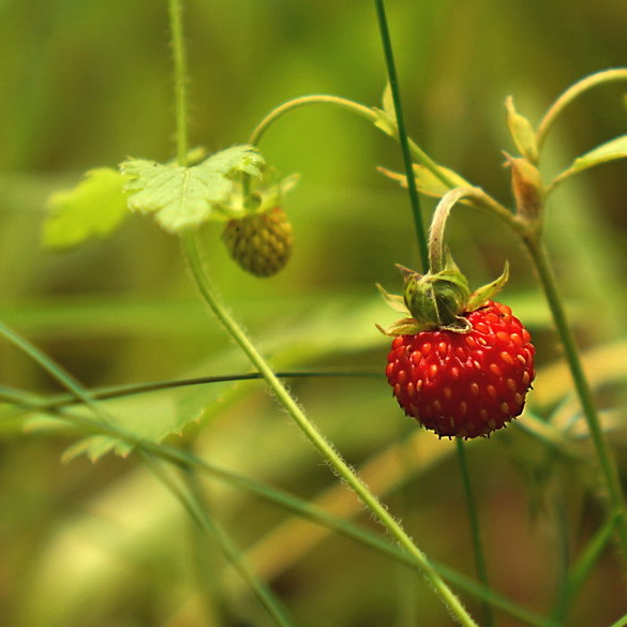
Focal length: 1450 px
Query: what length is the strawberry calyx at (437, 299)
Measure in centimetres.
Result: 1.0
Query: what length is the wild strawberry at (457, 354)
Measure in centimetres.
Result: 1.7
Query: Set the gripper width for the wild strawberry at (457, 354): how wide is it (centimetres)?
Result: 1.1
Query: What's the camera depth reading for the wild strawberry at (457, 354) (centimetres)?
Result: 10.4
